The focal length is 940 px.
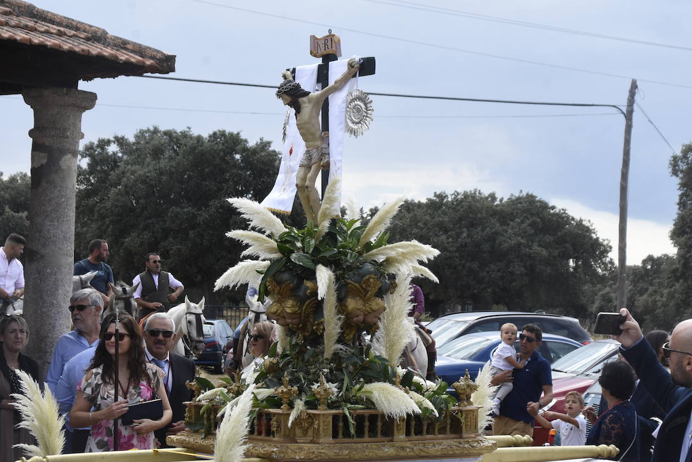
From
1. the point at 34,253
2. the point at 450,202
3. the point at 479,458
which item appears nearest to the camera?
the point at 479,458

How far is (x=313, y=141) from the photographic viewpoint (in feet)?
34.1

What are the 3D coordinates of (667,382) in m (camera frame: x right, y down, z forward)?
(1.55, 0.73, 4.55)

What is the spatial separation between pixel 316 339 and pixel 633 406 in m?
2.69

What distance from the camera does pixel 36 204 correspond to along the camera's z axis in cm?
900

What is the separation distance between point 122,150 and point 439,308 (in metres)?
20.8

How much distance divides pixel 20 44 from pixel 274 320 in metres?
5.06

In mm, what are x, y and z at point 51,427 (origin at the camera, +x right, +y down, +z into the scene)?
(-1377, 916, 4320)

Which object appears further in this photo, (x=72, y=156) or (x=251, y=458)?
(x=72, y=156)

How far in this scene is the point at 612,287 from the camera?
205ft

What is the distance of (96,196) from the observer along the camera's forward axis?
46013 mm

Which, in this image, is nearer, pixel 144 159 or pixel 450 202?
pixel 144 159

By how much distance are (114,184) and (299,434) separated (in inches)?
1672

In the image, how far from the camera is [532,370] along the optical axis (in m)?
10.2

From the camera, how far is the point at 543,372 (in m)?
10.2

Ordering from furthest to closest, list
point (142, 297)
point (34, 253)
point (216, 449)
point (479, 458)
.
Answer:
1. point (142, 297)
2. point (34, 253)
3. point (479, 458)
4. point (216, 449)

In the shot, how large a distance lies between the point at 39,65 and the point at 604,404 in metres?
6.03

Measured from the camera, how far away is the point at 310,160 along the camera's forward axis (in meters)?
10.6

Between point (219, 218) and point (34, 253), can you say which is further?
point (219, 218)

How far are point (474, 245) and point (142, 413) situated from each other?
159 feet

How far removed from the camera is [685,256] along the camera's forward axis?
41.3m

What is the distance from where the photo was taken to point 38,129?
29.4 feet

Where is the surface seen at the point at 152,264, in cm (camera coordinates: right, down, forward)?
(-263, 46, 1264)
